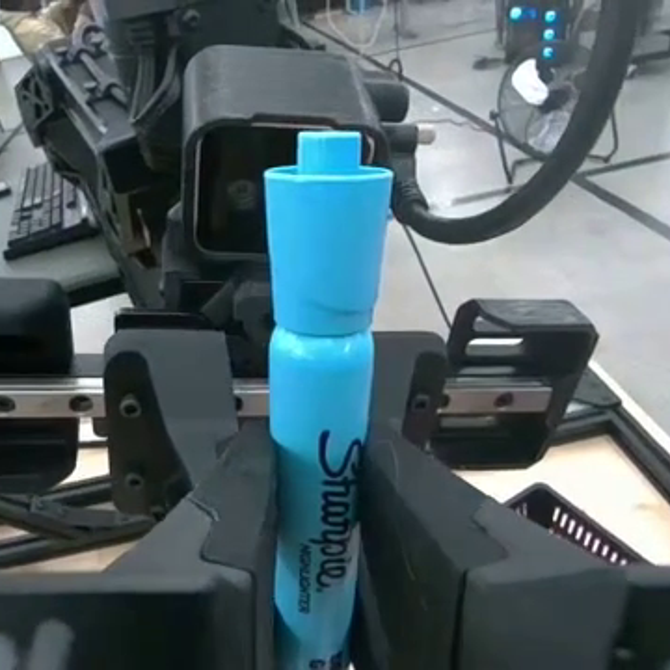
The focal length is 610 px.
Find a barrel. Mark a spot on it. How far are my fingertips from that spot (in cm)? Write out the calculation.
Where the fingertips would meet: at (315, 440), depth ≈ 10.9 cm
Barrel: at (322, 512), depth ≈ 9.4 cm
Forward = object depth - fingertip depth = 9.4 - 10.9 = -1.5 cm
Right of the fingertips ≈ 0.0 cm
Down from the fingertips ≈ 0.9 cm
Total distance = √(forward² + right² + down²) = √((-1.5)² + 0.0² + 0.9²) = 1.7 cm
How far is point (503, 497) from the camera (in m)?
0.520
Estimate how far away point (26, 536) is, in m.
0.556
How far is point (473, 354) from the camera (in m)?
0.180
